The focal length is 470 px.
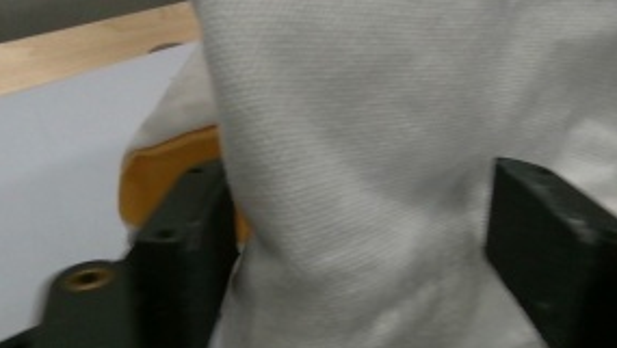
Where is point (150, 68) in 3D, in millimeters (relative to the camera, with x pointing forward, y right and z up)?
(347, -116, 78)

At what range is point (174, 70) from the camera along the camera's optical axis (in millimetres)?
349

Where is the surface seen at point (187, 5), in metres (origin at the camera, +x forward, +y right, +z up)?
(0.468, -0.119, 0.167)

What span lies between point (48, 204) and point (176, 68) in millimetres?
145

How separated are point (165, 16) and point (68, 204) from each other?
25.6 cm

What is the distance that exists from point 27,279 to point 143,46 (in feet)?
0.79

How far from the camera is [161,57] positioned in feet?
1.18

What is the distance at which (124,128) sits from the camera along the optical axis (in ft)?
0.97

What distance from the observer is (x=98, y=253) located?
0.756 feet

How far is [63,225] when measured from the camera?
24.0cm

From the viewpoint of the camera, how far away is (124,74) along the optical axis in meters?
0.34

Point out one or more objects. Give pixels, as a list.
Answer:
- white cloth (377,193)

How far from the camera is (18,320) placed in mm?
203

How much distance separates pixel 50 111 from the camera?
300mm
